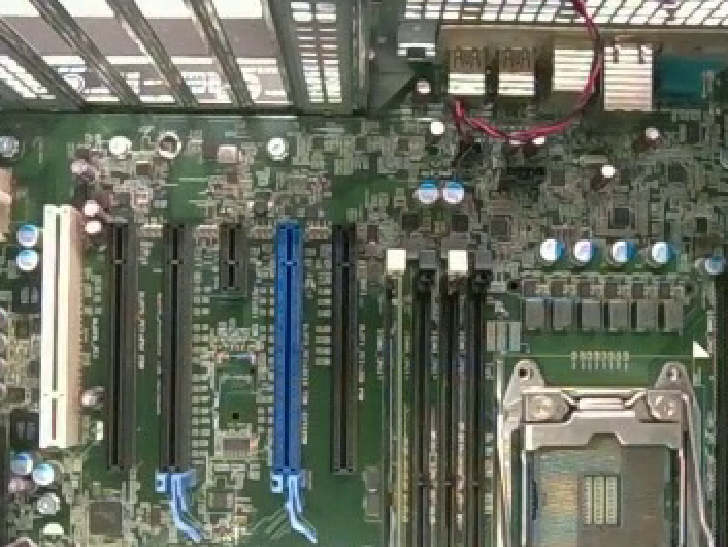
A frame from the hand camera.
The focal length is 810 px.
As far as I can tell, the surface at (x=605, y=333) is 30.2 cm from the camera.
Taking depth into account, the surface at (x=108, y=17) and the surface at (x=306, y=7) are 5.6 cm apart.
From the viewpoint of this photo, the surface at (x=306, y=7) is 22.1 cm away.
In camera coordinates, the surface at (x=720, y=95) has a depth of 31.2 cm.
The depth of the surface at (x=318, y=529) is 29.3 cm.
